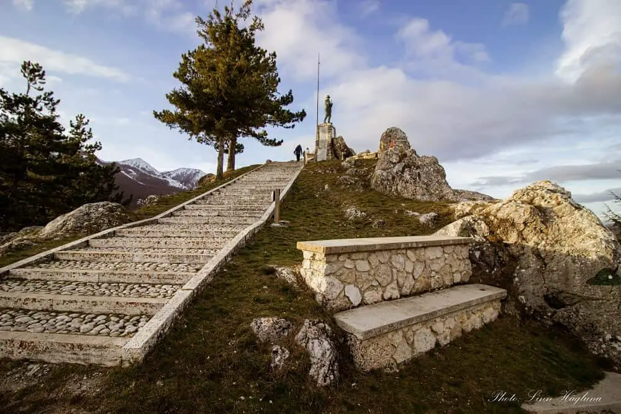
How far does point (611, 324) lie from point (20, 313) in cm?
1070

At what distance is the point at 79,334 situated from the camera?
161 inches

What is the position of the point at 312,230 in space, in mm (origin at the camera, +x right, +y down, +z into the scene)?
(78, 840, 10320)

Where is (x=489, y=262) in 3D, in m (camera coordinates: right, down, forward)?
(4.46, 1.38, 7.12)

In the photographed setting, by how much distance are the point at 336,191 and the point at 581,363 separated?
43.3ft

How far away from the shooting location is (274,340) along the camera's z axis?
4.00m

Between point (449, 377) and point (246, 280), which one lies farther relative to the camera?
point (246, 280)

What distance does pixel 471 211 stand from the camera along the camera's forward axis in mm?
9398

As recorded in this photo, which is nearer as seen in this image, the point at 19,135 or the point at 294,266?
the point at 294,266

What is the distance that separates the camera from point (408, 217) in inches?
433

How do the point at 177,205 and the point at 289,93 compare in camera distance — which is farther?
the point at 289,93

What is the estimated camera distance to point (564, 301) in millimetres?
6074

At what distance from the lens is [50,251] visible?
7223 millimetres

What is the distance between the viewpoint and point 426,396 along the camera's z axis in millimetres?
3924

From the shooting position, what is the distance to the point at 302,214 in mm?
12836

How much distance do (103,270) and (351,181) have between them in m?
14.3

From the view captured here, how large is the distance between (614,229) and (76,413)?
11.5m

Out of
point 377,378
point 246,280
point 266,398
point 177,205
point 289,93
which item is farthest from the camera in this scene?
point 289,93

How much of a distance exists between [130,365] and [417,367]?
13.4 feet

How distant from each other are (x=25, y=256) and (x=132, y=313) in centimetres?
486

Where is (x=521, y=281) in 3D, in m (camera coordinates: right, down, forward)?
(4.86, 1.73, 6.60)

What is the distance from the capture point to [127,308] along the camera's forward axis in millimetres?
4828

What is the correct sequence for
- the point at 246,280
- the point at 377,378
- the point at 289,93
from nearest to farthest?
the point at 377,378
the point at 246,280
the point at 289,93
